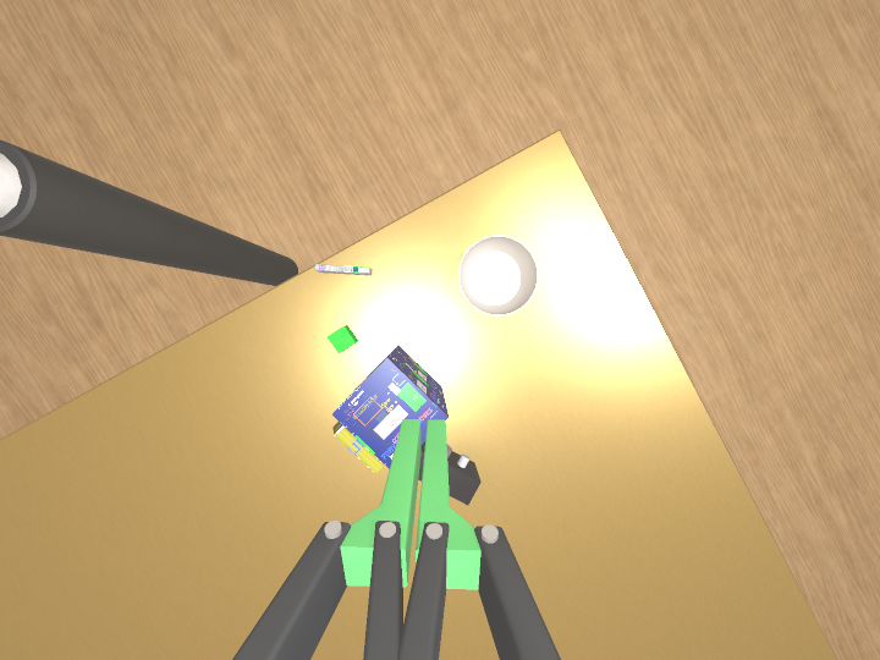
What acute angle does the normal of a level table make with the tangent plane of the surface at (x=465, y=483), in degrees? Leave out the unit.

89

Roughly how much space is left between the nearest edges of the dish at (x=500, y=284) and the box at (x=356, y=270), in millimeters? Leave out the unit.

87

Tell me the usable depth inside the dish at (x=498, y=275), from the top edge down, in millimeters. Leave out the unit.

28

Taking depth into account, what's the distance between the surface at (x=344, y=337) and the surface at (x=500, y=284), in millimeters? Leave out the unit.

168

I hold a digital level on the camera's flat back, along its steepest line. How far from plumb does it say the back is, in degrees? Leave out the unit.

87

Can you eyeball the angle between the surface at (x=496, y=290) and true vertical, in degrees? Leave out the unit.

90

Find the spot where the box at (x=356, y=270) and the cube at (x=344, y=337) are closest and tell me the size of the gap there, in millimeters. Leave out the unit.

52

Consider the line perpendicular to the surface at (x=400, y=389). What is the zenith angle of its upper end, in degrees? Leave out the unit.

0

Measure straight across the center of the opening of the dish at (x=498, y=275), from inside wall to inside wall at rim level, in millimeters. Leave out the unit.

75

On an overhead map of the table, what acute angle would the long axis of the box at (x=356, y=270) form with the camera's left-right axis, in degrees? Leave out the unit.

3

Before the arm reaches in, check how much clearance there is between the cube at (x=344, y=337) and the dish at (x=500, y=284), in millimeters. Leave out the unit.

116

